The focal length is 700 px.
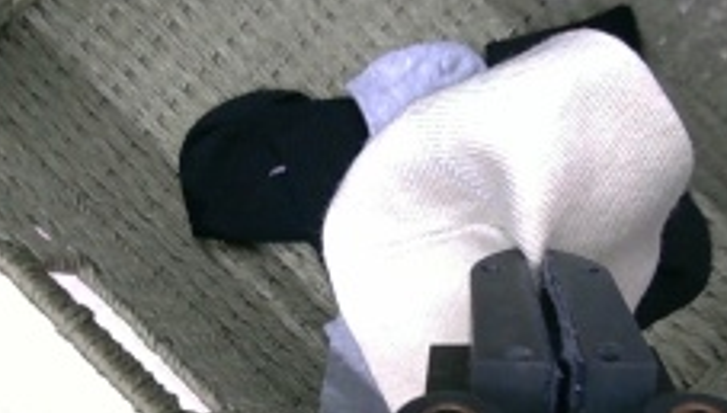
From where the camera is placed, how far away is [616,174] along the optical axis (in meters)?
0.14

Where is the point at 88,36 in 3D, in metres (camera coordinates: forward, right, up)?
(0.383, -0.136, 0.084)

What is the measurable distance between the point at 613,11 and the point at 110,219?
267 mm

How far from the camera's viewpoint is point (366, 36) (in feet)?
1.18

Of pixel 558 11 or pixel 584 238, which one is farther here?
pixel 558 11

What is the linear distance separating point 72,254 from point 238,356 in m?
0.09

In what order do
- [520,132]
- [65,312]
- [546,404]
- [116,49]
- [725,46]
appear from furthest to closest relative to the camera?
[116,49], [725,46], [65,312], [520,132], [546,404]

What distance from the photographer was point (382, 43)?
357 millimetres

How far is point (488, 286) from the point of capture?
10.7 centimetres

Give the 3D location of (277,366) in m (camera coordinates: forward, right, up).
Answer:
(0.347, -0.041, -0.079)

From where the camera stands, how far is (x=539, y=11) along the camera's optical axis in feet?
1.13

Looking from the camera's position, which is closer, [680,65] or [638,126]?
[638,126]

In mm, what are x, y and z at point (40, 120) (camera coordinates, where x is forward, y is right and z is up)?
(384, -160, 42)

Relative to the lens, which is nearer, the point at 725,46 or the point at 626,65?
the point at 626,65

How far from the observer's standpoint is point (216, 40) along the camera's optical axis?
372 mm

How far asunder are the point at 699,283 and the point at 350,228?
219 millimetres

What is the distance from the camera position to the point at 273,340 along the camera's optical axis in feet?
1.14

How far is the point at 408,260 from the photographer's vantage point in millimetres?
160

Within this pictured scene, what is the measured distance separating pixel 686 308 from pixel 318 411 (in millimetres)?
186

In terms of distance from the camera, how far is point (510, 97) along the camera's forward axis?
13.3cm

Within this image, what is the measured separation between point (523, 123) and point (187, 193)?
0.25m

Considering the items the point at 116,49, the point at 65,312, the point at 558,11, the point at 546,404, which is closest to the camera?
the point at 546,404

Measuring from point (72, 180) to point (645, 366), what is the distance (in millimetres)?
351
